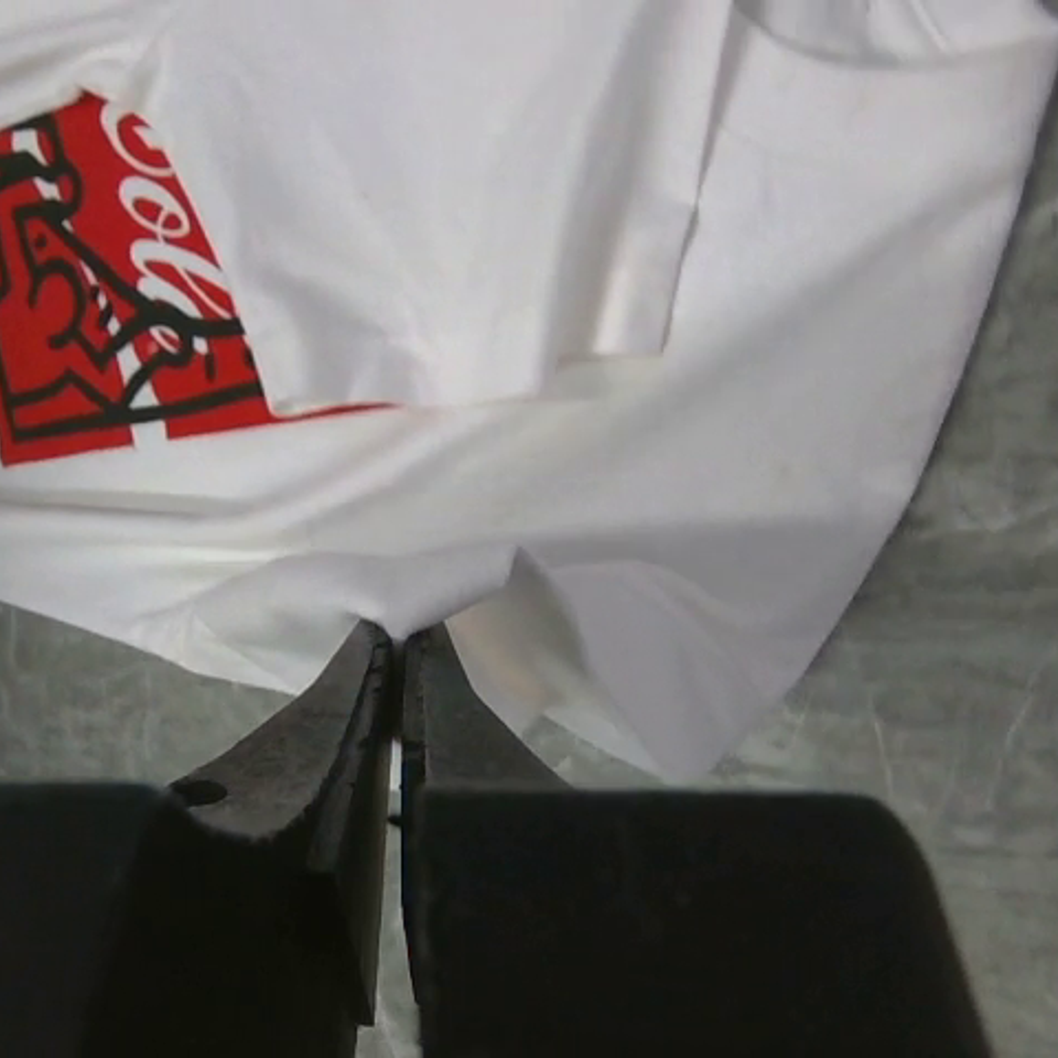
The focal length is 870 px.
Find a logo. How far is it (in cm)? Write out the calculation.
Pixel: (111, 336)
Opposite edges: (59, 110), (140, 444)
Size in the image = sqrt((140 - 59)^2 + (444 - 110)^2) = 344 px
Actual size: about 14.4 cm
Distance = focal length * actual size / size in the image = 870 * 14.4 / 344 = 36.4 cm
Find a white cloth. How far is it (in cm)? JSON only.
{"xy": [644, 549], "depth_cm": 26.9}
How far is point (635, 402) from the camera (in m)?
0.262
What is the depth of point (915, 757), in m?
0.240
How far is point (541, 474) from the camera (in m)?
0.283
